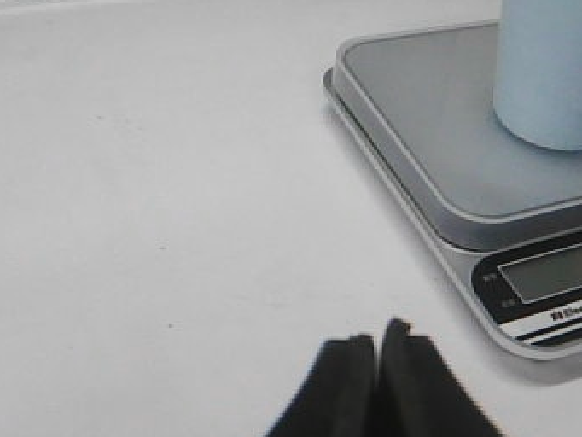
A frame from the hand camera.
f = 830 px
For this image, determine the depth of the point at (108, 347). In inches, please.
12.7
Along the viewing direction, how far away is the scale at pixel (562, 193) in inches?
13.4
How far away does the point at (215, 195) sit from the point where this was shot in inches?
15.3
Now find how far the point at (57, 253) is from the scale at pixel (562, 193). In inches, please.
8.3
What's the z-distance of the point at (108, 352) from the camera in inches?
12.6
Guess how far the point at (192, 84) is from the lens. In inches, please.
17.9
